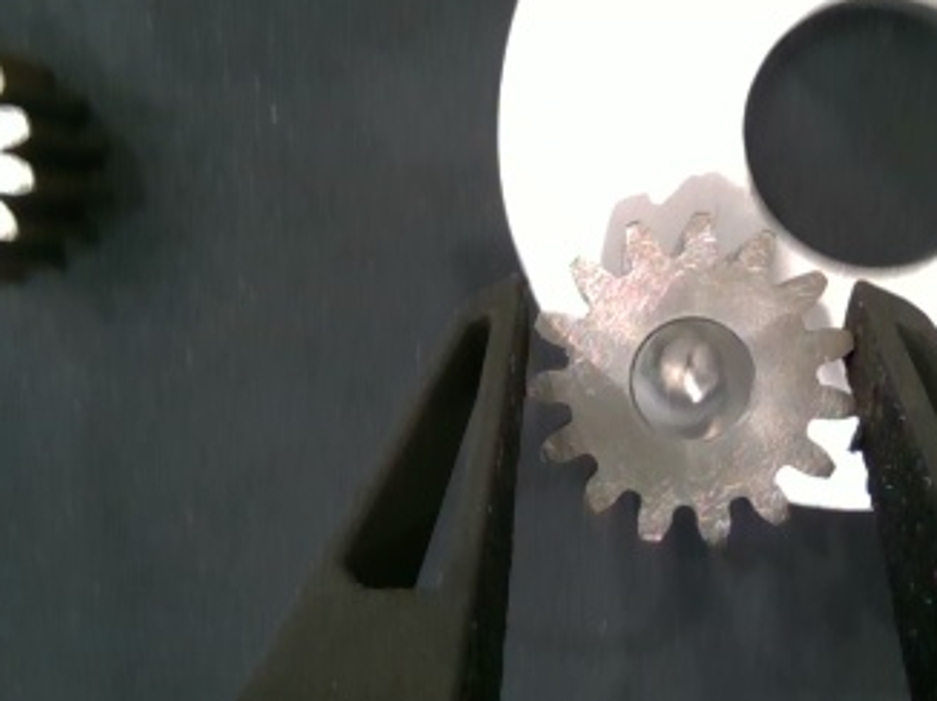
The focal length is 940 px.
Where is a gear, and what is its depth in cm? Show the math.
Position in the image: (694, 395)
Endpoints: (683, 507), (707, 218)
Size in pixels = √((707 − 683)² + (507 − 218)²) = 290 px
Physical size ≈ 3.6 cm
Distance from the camera = focal length × physical size ÷ size in pixels = 940 × 3.6 ÷ 290 = 11.7 cm
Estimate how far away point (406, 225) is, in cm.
17.4
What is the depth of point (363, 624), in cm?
7.4
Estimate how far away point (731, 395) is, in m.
0.115
